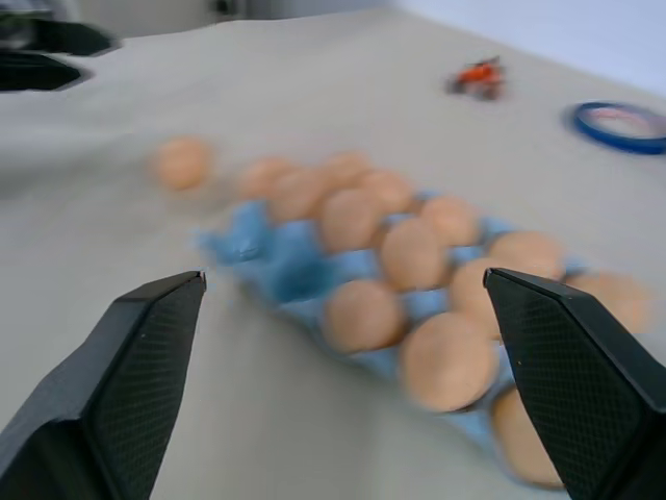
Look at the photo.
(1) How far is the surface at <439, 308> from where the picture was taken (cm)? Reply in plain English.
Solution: The z-distance from the camera to the surface at <439, 308> is 20.8 centimeters.
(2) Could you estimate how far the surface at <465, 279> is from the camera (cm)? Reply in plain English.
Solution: As far as I can tell, the surface at <465, 279> is 21.6 centimeters from the camera.
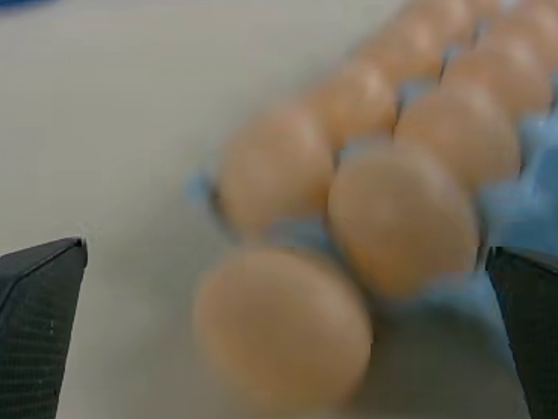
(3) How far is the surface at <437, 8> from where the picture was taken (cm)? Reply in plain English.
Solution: The z-distance from the camera to the surface at <437, 8> is 29.0 centimeters.
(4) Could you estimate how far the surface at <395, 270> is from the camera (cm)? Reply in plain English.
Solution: As far as I can tell, the surface at <395, 270> is 16.7 centimeters from the camera.
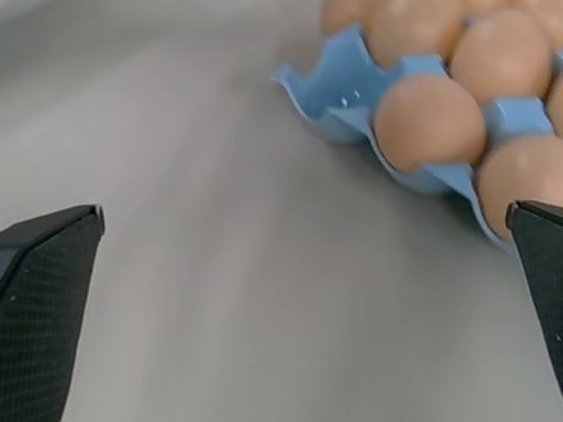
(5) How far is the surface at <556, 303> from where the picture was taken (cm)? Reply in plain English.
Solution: The z-distance from the camera to the surface at <556, 303> is 8.8 centimeters.
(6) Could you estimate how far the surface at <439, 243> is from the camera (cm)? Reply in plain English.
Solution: As far as I can tell, the surface at <439, 243> is 23.0 centimeters from the camera.
